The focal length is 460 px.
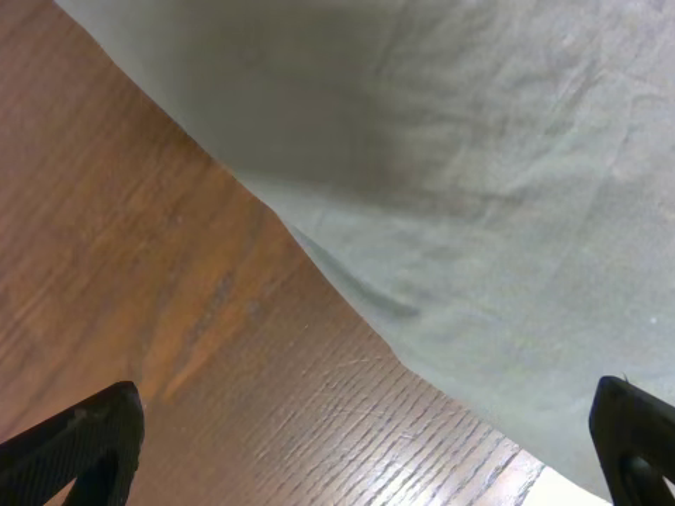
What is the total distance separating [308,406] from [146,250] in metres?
0.12

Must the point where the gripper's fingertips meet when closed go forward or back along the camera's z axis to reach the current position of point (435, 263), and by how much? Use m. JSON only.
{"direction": "forward", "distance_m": 0.093}

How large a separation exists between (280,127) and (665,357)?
0.19 meters

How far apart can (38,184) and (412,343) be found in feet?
0.70

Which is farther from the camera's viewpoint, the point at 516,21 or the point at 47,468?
the point at 516,21

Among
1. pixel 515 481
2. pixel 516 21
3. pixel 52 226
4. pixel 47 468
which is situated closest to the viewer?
pixel 47 468

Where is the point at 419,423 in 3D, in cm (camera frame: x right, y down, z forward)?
(4.2, 8.6, 22.7)

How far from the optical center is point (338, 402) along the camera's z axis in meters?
0.23

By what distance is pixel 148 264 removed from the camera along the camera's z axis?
24.5 centimetres

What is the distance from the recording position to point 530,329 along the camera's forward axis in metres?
0.19

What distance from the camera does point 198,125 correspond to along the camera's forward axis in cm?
20.5

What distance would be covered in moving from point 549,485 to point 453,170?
6.39 inches

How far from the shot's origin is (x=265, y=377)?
0.782ft

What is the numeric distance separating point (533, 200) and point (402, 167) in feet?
0.18

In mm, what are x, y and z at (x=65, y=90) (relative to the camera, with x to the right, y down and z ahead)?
(-143, -86, 247)

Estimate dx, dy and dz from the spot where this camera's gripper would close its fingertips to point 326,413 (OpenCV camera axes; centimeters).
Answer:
(-1.0, 4.8, 13.9)

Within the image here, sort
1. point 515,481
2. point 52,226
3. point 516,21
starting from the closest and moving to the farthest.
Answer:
1. point 516,21
2. point 515,481
3. point 52,226

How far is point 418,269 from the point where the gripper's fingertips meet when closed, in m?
0.10

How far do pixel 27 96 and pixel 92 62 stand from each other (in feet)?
0.13

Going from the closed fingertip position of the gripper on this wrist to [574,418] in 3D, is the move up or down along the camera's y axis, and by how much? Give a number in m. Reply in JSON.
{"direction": "down", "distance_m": 0.036}

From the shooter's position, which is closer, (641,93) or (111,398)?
(111,398)

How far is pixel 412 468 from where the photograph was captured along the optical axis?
0.23 meters

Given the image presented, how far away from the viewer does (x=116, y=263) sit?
0.811 ft

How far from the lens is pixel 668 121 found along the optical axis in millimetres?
179

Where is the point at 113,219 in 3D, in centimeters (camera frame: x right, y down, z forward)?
(-11.8, -1.7, 24.6)

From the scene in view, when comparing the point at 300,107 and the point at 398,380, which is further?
the point at 398,380

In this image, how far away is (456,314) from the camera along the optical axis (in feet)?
0.62
